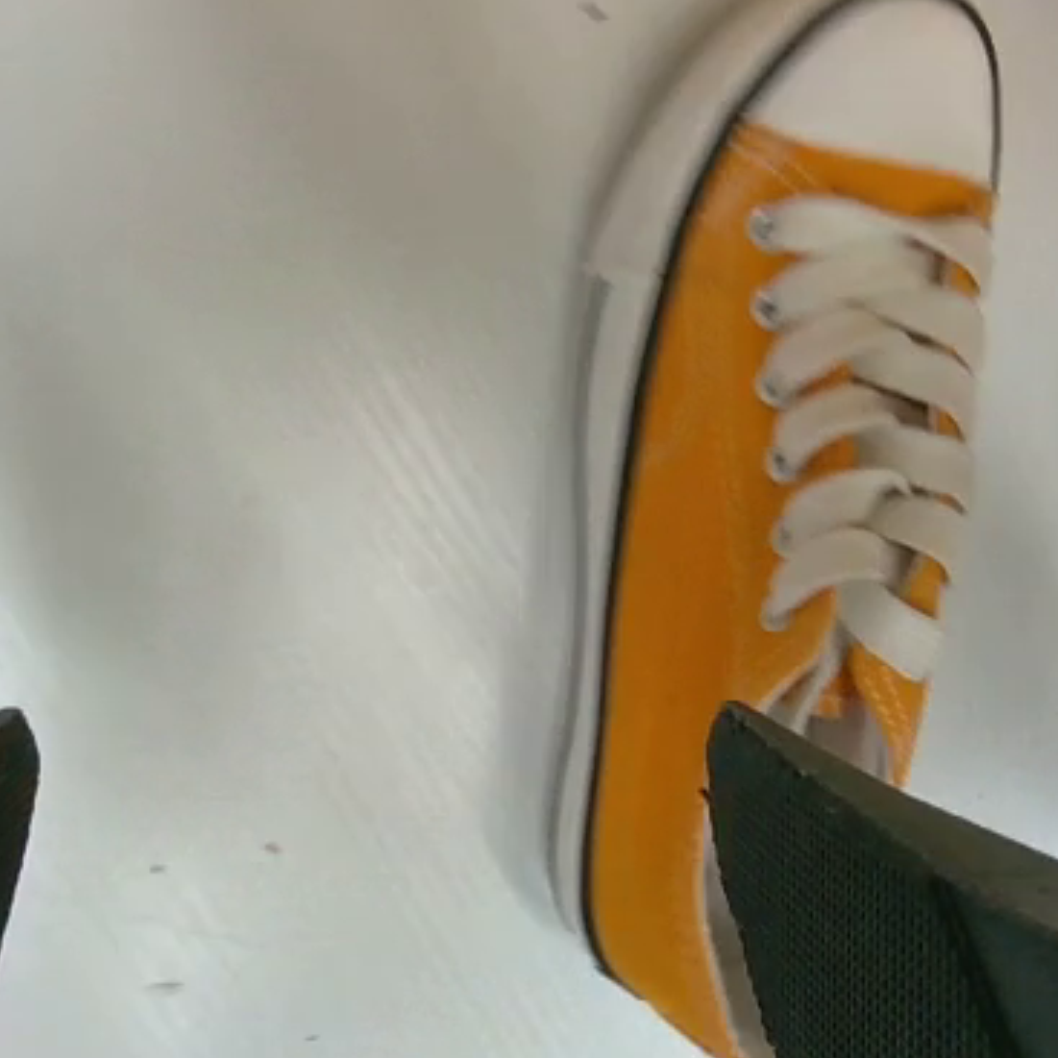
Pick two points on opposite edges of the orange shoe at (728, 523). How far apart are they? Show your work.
Actual span ≈ 8.7 cm
Endpoints: (584, 513), (957, 541)
Apparent span = sqrt((957 - 584)^2 + (541 - 513)^2) = 374 px
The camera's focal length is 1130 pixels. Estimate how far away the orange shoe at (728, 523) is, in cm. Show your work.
Distance = focal length * actual span / apparent span = 1130 * 8.7 / 374 = 26.3 cm
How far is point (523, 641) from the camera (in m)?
0.286
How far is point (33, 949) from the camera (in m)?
0.272
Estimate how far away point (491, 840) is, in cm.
29.4
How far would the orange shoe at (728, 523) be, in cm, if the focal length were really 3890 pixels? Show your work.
Distance = focal length * actual span / apparent span = 3890 * 8.7 / 374 = 90.5 cm
